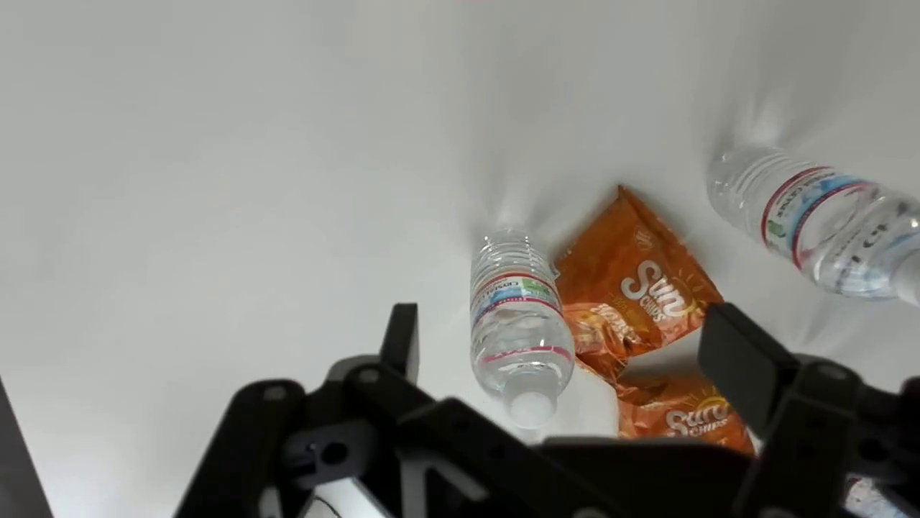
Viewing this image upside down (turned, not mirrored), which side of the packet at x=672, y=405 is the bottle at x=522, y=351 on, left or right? Right.
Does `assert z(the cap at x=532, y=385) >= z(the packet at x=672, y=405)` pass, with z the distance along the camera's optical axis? No.
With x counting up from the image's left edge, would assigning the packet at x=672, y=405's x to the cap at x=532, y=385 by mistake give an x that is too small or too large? Too large.
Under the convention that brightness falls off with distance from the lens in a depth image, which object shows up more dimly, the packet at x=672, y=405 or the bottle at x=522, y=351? The packet.
